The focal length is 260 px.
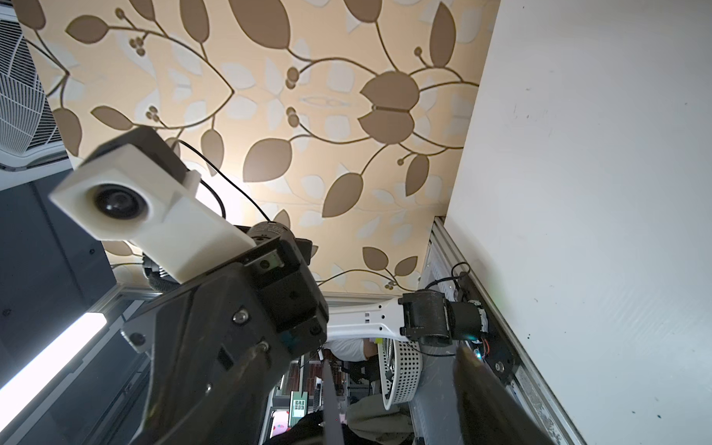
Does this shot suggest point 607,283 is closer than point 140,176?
No

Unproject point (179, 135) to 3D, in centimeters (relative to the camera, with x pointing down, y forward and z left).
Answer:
(-20.0, 63.3, 43.3)

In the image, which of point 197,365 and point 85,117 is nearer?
point 197,365

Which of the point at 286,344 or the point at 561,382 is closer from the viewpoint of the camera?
the point at 286,344

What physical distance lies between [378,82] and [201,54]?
1.281ft

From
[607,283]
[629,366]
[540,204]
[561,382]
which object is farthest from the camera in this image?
[540,204]

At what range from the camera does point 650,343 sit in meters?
0.24

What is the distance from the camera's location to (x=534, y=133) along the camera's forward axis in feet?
1.27

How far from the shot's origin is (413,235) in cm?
78.0

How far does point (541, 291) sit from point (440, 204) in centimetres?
39.5

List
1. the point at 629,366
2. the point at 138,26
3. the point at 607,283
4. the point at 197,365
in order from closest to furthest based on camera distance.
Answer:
the point at 197,365
the point at 629,366
the point at 607,283
the point at 138,26

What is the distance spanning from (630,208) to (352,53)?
53.1cm

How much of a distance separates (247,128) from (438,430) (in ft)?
2.73

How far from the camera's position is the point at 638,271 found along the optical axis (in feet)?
0.81

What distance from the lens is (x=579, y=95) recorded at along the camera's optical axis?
1.031ft

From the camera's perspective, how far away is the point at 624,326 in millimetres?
257

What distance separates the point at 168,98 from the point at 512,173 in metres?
0.74

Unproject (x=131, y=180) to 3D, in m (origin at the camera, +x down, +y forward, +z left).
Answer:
(-0.018, 0.116, 0.101)

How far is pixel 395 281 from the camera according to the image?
86.0 cm

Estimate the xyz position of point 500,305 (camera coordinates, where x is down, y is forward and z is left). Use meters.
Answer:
(0.132, 0.447, -0.246)

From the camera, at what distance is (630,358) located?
0.25 meters

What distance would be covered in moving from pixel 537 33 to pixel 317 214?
0.58 meters

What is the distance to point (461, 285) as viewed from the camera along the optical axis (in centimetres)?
56.3
